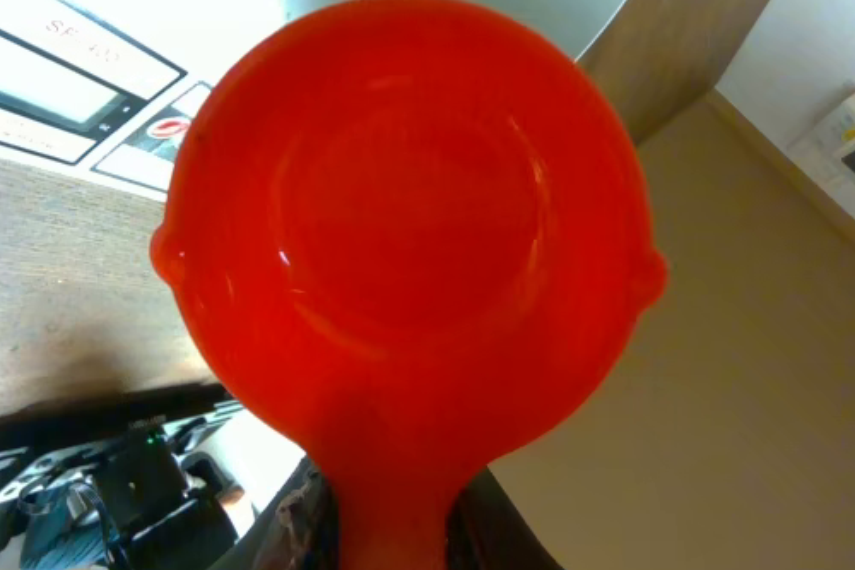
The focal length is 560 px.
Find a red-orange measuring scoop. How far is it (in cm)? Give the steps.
Position in the image: (409, 264)
Opposite edges: (281, 29), (533, 436)
Size in the image = √((533 − 281)² + (436 − 29)²) = 479 px
Actual size ≈ 6.5 cm
Depth = focal length × actual size ÷ size in the image = 560 × 6.5 ÷ 479 = 7.6 cm
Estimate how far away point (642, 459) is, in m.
0.776
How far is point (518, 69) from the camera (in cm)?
7.2
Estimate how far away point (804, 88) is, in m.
0.696
